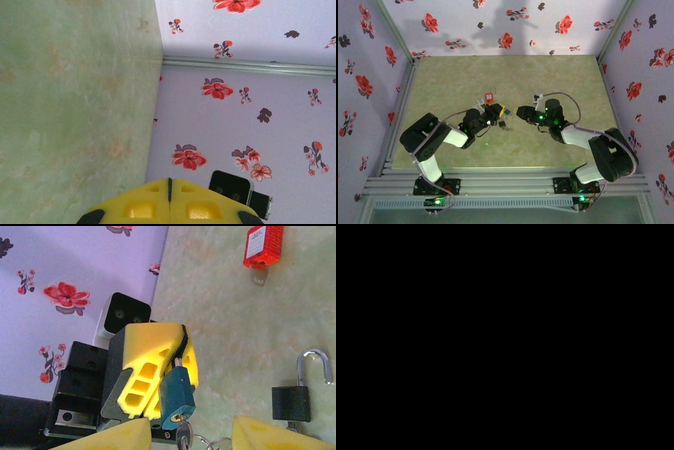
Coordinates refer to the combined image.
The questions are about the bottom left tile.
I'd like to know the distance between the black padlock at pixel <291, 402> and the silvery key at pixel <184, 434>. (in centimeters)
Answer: about 12.0 centimeters
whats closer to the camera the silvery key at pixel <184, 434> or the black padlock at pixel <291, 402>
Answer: the silvery key
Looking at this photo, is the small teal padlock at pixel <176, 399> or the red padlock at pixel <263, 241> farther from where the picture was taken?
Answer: the red padlock
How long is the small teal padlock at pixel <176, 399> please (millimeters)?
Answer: about 31 millimeters
